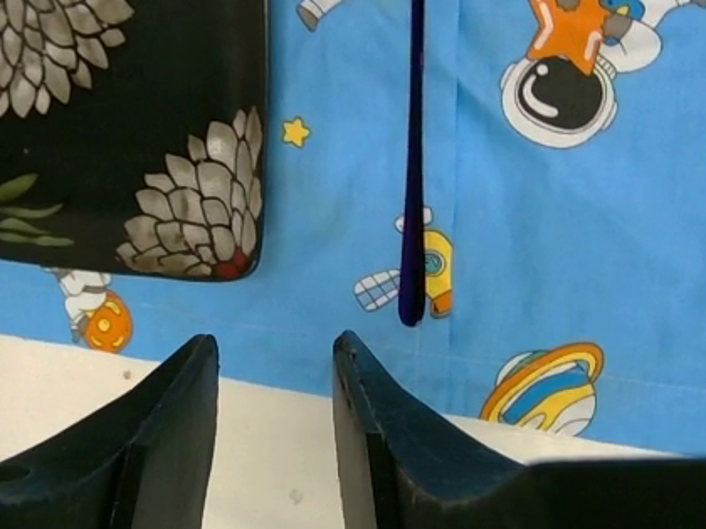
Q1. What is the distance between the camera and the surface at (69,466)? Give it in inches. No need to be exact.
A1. approx. 3 inches

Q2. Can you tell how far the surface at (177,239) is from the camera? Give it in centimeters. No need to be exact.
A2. approx. 29 centimeters

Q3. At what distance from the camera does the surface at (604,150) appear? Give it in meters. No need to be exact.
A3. approx. 0.25 meters

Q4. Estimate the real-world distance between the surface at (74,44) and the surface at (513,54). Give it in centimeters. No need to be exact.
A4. approx. 19 centimeters

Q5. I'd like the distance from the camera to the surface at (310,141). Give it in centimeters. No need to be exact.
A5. approx. 28 centimeters

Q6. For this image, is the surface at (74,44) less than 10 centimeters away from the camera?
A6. no

